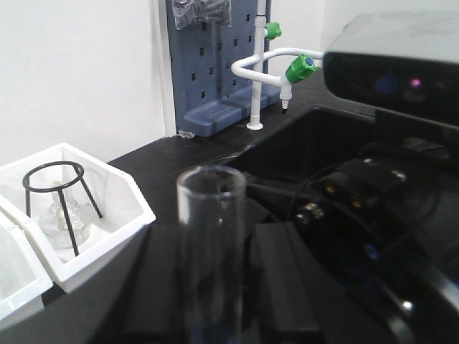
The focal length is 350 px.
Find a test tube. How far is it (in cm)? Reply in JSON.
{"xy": [212, 244], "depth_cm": 9.6}
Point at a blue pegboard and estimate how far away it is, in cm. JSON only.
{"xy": [216, 65], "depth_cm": 93.7}
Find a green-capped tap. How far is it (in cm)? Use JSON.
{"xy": [300, 69], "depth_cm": 65.4}
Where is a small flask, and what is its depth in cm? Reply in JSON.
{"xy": [61, 218], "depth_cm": 51.6}
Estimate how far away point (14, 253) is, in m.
0.429
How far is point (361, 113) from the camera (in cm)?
103.1
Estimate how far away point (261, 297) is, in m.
0.087
